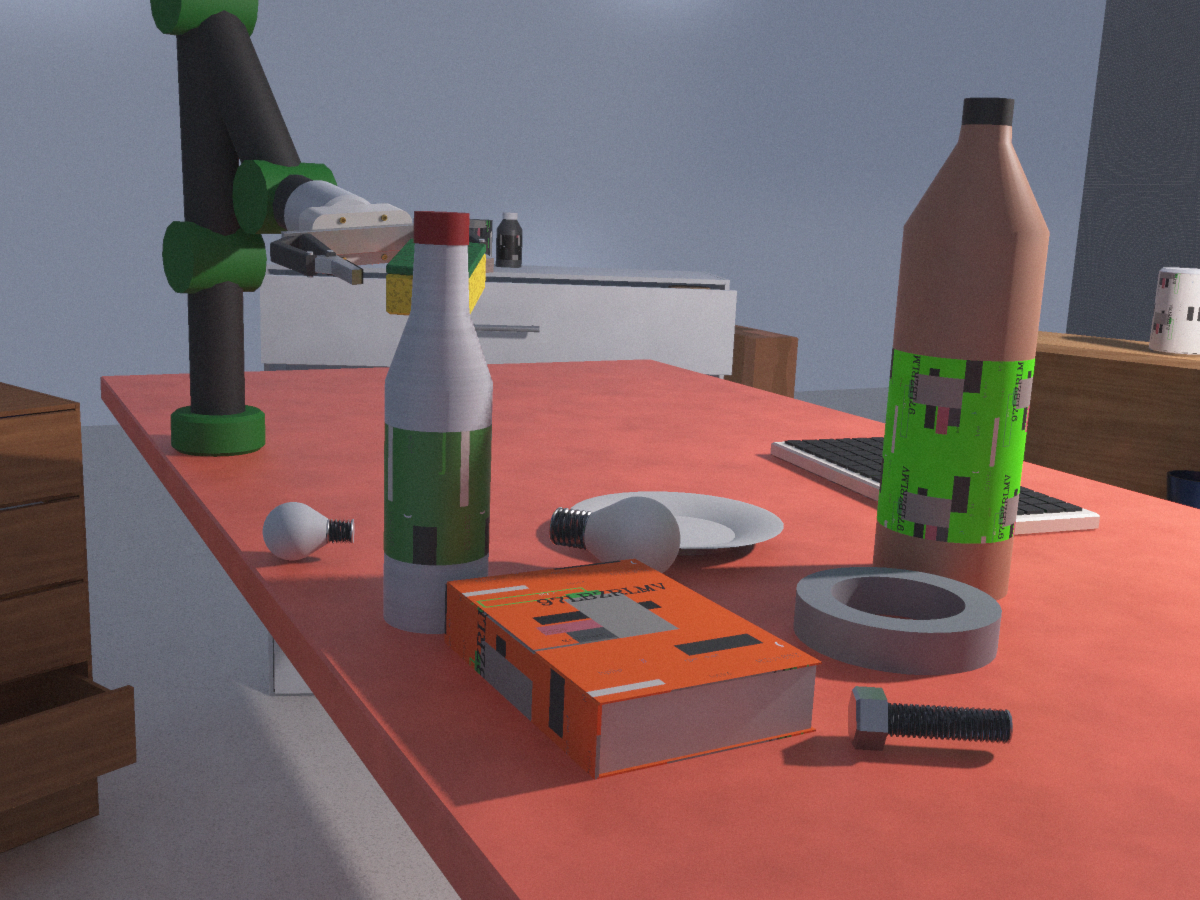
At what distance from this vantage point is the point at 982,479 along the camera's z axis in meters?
0.753

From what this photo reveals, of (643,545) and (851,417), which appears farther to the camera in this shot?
(851,417)

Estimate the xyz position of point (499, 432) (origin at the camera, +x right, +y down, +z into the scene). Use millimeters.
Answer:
(-103, -18, 1247)

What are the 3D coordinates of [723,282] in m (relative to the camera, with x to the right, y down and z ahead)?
(0.236, -0.320, 2.321)

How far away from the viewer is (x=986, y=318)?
2.402ft

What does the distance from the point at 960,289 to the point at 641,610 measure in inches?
11.22

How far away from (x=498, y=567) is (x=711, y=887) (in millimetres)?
386

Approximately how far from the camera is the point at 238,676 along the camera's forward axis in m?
2.476

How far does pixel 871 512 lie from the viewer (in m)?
0.989

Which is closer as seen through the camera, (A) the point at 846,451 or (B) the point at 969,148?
(B) the point at 969,148

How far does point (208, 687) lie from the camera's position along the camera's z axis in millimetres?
2417

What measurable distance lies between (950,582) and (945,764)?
204 mm

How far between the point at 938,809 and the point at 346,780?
1.711 meters

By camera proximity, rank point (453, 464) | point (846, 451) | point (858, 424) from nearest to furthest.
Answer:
1. point (453, 464)
2. point (846, 451)
3. point (858, 424)

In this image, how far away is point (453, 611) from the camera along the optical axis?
25.70 inches

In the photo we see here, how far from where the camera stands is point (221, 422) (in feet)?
3.534

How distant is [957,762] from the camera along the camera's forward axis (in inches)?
21.66

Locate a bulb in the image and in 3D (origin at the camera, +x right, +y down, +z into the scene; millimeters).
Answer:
[302,531], at (-191, 52, 783)
